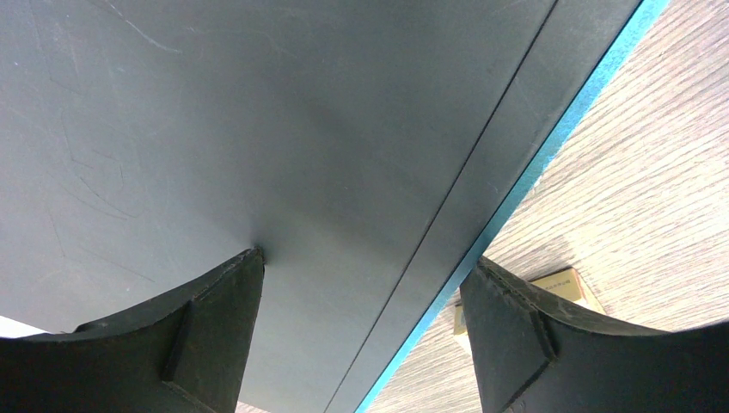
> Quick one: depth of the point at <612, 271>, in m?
0.170
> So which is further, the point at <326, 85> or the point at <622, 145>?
point at <622, 145>
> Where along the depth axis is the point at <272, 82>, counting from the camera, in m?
0.103
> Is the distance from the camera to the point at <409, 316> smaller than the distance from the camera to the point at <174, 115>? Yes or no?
No
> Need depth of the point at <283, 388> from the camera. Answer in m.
0.215
